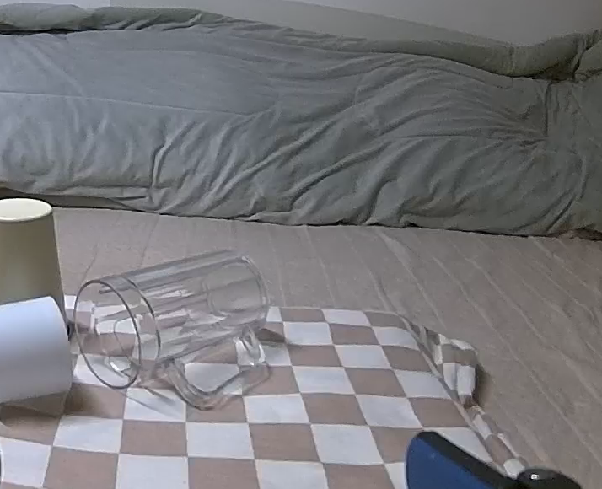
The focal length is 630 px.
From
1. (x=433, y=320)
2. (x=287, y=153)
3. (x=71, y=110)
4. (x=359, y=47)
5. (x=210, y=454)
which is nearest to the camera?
(x=210, y=454)

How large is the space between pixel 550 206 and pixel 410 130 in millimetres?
324

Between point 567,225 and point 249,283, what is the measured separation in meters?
0.957

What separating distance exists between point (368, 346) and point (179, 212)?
2.095ft

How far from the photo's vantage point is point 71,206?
1.043 meters

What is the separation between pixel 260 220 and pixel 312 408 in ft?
2.331

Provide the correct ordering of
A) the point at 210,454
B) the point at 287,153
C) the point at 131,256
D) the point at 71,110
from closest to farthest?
the point at 210,454, the point at 131,256, the point at 71,110, the point at 287,153

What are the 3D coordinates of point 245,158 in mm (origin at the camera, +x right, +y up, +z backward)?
(-96, 153, -1103)

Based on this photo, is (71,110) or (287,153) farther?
(287,153)

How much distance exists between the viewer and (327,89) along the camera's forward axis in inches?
49.34

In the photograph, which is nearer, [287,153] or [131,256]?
[131,256]

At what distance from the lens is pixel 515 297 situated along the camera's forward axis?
0.888 meters

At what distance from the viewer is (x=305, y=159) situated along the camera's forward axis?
44.85 inches

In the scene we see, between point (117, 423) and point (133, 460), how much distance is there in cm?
3.9

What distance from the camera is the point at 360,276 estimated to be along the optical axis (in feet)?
2.920

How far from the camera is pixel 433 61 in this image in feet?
4.509

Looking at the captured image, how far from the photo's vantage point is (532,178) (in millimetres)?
1220

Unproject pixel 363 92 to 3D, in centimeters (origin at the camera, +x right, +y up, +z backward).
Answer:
(13.4, 31.2, -126.7)

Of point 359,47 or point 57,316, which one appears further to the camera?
point 359,47

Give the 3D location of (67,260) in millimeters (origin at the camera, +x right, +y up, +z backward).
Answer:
(-312, -20, -805)

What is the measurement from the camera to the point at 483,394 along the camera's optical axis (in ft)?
2.032

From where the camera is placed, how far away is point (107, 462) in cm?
32.7

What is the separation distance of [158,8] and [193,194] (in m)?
0.489
